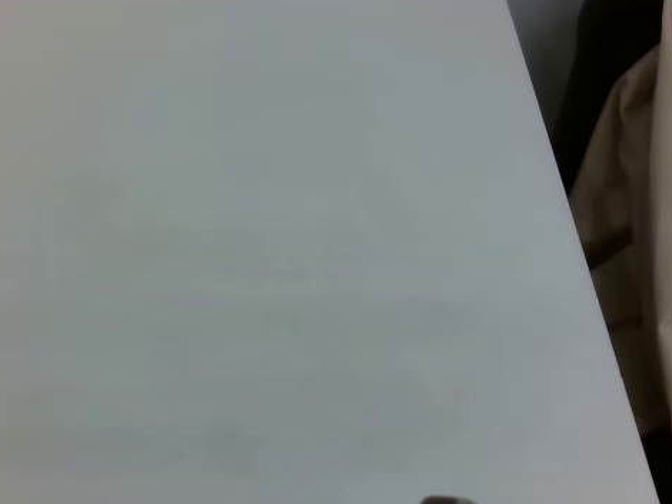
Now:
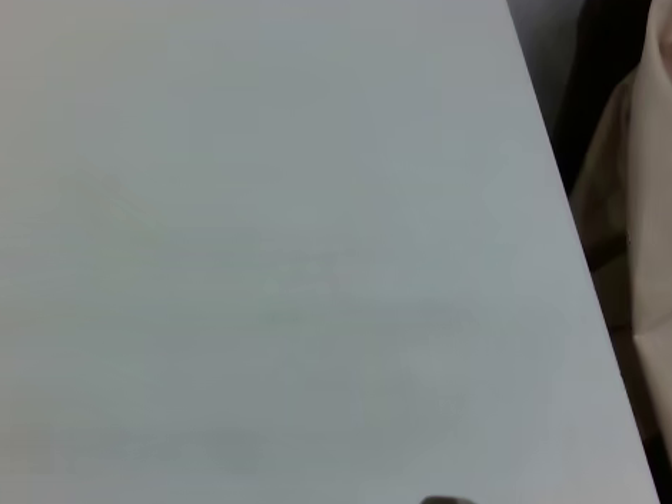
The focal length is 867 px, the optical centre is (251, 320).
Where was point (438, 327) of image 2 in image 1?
[437, 327]
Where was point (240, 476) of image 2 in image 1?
[239, 475]
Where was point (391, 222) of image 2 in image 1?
[390, 221]
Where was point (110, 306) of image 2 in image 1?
[109, 305]
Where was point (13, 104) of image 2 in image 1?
[12, 104]
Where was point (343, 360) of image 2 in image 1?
[342, 360]
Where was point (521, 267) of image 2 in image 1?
[520, 267]
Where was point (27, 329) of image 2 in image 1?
[26, 328]
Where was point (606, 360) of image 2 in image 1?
[606, 359]
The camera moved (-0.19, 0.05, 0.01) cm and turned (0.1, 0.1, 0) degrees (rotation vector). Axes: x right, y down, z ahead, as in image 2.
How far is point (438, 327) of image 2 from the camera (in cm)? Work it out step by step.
Same point in image 1: (437, 327)
Lens distortion: small
With the camera's turn undone = (437, 327) rotated by (-0.1, -0.1, 0) degrees = (435, 329)
Parallax in x = 435 - 438 = -3 px, too small to triangulate
Depth: about 54.8 cm
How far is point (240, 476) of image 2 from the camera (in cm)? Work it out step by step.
Same point in image 1: (239, 475)
Lens distortion: small
With the camera's turn undone = (239, 475) rotated by (-0.1, -0.1, 0) degrees = (237, 477)
Parallax in x = 237 - 240 = -3 px, too small to triangulate
Depth: about 49.0 cm
